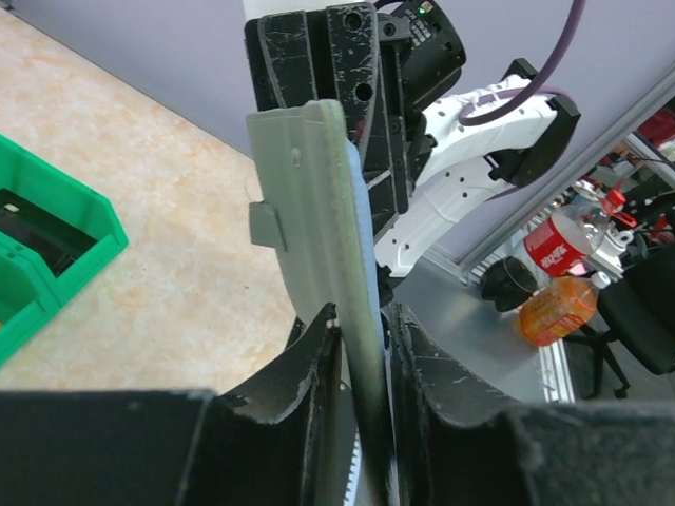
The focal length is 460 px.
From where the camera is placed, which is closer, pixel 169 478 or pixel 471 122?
pixel 169 478

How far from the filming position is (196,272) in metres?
0.65

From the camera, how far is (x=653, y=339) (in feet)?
7.39

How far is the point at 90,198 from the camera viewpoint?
1.811 feet

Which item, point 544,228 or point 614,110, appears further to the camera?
point 544,228

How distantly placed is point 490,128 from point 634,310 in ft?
8.09

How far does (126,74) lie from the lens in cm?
89.0

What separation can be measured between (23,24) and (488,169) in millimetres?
797

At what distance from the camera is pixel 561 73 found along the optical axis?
722mm

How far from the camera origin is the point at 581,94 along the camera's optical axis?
735 mm

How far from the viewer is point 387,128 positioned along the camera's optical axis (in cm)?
22.3

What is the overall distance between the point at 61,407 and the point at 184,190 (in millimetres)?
745

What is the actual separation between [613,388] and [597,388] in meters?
0.27

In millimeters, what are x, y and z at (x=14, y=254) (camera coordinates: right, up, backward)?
(-316, -1, -463)

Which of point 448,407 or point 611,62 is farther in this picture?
point 611,62

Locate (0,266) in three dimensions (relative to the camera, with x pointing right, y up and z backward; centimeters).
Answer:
(-33.1, -1.3, -46.6)

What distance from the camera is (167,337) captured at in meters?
0.57
